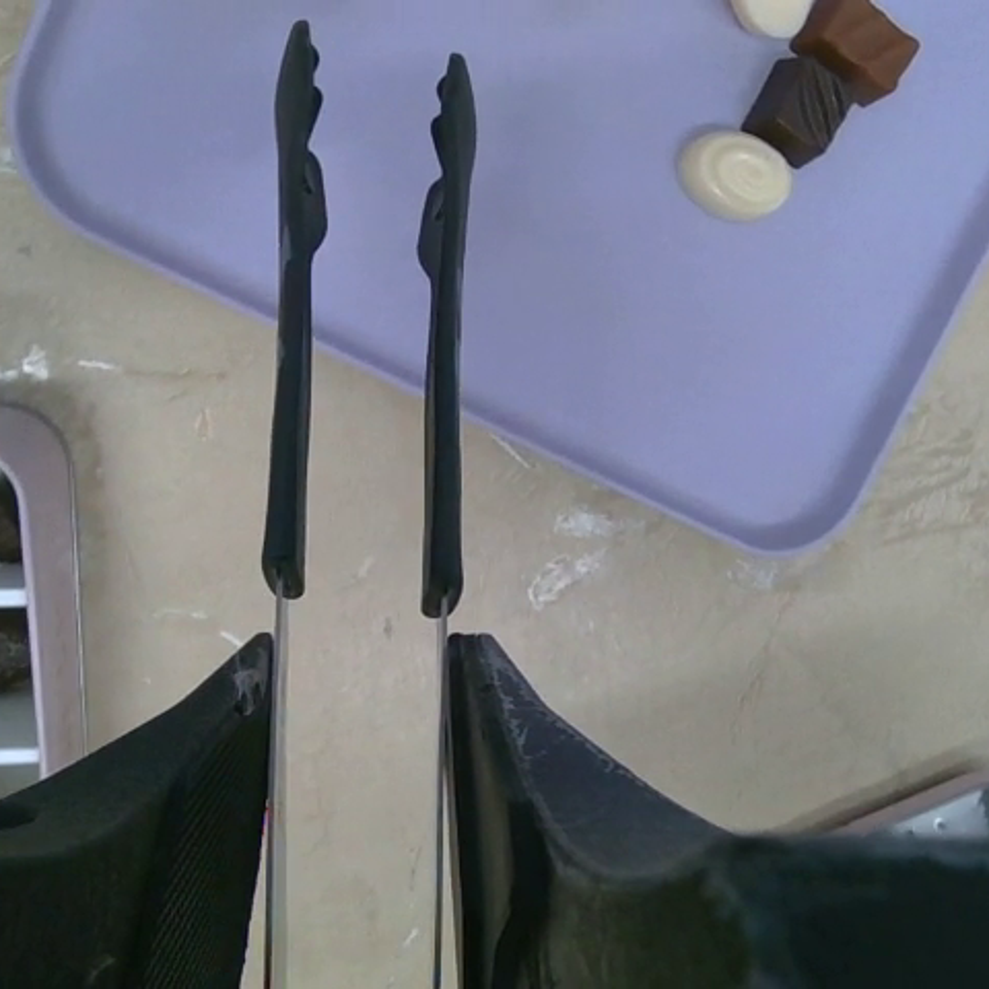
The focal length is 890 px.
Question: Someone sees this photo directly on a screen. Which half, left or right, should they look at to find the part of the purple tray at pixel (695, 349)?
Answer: right

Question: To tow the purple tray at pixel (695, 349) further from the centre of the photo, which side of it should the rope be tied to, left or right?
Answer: right

